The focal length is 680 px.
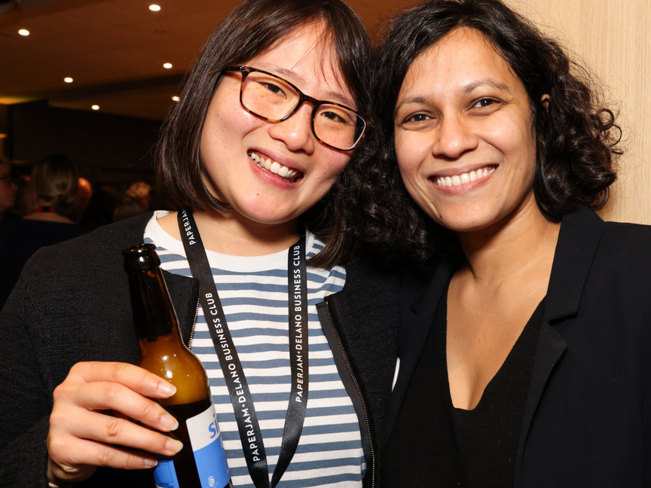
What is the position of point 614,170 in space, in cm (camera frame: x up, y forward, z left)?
(18, 158, -70)

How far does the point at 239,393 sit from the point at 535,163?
82 cm

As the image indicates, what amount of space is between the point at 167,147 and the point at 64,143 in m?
13.7

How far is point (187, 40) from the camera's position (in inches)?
351

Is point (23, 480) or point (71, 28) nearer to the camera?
point (23, 480)

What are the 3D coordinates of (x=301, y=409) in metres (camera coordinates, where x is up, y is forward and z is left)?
(-0.32, 1.31, 0.04)

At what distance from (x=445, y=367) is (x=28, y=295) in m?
0.84

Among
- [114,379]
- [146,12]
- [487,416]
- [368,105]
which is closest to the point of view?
[114,379]

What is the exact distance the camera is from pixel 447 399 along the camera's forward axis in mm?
1411

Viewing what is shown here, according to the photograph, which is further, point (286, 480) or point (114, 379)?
point (286, 480)

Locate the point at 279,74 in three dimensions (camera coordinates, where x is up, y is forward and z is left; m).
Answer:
(0.35, 1.41, 0.09)

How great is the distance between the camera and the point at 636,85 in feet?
5.11

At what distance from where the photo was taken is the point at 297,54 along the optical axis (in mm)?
1410

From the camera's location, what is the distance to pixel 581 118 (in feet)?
4.85

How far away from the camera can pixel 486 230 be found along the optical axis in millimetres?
1523

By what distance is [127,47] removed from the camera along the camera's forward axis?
9.53 metres

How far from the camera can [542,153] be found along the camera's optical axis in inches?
60.4

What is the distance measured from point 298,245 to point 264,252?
86mm

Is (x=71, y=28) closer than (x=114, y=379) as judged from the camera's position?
No

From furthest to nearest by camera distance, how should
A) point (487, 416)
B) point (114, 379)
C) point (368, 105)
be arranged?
point (368, 105), point (487, 416), point (114, 379)

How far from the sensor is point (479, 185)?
1407 mm

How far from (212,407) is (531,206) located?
2.80 ft

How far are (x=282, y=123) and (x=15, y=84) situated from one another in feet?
40.9
